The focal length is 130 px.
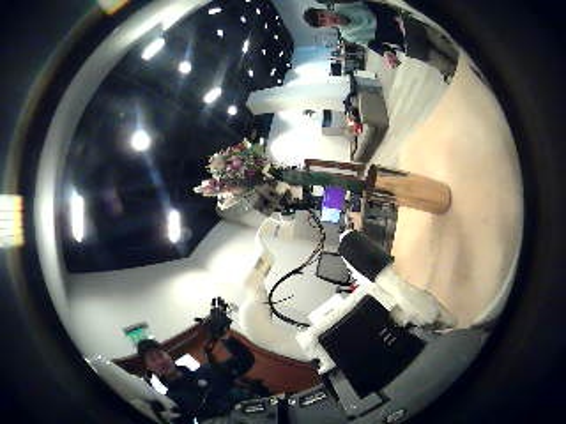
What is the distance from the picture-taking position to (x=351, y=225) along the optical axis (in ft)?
5.081

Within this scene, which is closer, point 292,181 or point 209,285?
point 292,181

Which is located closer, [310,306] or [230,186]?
[230,186]

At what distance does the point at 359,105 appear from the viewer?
193.4 centimetres

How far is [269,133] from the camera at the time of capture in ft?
14.300

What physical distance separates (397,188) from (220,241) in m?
2.990

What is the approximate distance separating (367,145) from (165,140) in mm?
4220

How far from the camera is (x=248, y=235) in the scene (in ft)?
8.904

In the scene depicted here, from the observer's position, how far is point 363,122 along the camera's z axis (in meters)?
1.934

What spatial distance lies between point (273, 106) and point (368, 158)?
3.017m

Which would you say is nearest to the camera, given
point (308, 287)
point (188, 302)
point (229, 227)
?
point (188, 302)

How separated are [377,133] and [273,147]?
3168mm

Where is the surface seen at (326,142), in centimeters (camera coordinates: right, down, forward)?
(146.5, -207.4, 377.0)

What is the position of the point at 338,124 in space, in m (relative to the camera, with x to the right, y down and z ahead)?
(1.669, -2.368, 3.175)

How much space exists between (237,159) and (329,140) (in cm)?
423.3

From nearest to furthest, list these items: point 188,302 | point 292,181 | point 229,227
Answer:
point 292,181 → point 188,302 → point 229,227

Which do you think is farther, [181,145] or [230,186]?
[181,145]

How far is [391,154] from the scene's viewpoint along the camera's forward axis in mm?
1793

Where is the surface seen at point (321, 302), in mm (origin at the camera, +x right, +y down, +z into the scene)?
(658, 1482, 1782)

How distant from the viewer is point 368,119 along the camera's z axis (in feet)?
6.046

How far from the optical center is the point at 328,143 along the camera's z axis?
375.8 centimetres

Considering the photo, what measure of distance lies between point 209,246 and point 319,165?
369.3 centimetres

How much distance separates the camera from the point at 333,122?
322.8cm
